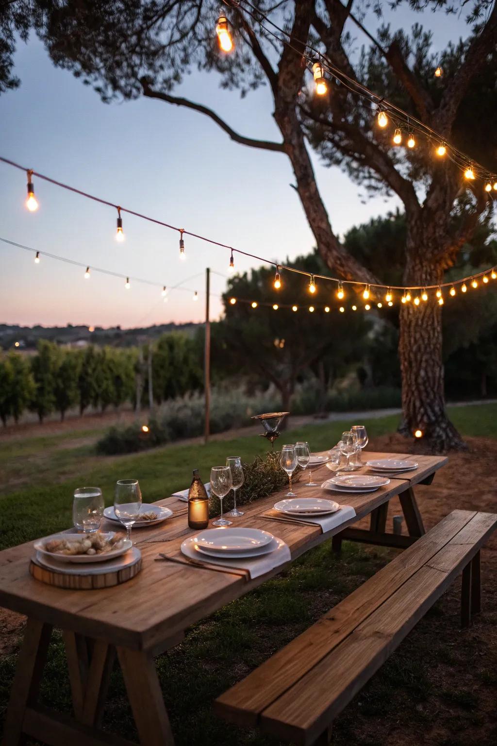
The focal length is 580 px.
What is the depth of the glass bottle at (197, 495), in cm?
201.2
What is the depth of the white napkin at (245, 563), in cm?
167.2
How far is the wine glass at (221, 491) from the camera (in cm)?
198.0
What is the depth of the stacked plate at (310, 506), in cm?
220.9
